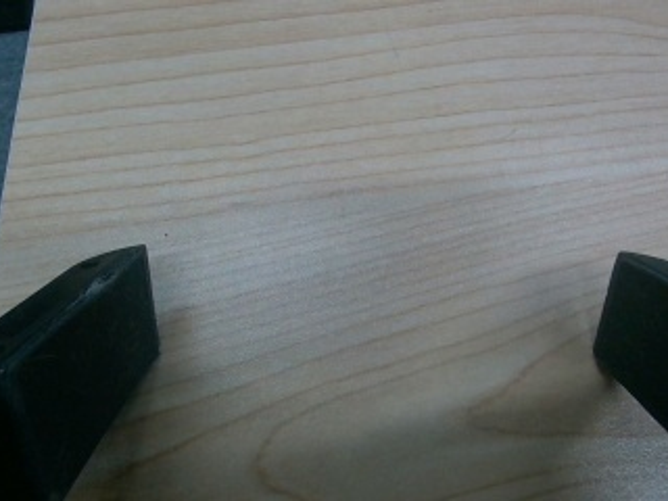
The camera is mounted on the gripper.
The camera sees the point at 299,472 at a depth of 9.0 cm.
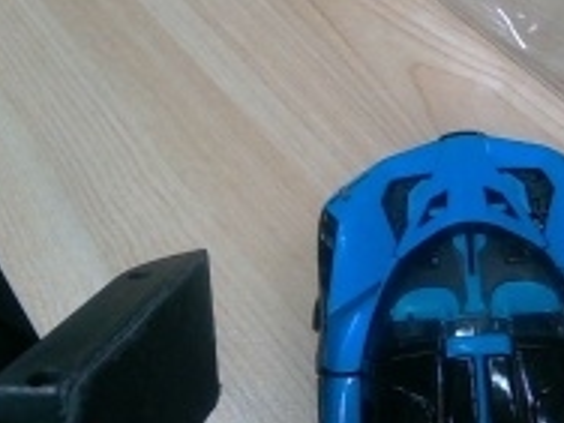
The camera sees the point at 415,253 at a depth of 13.7 cm.
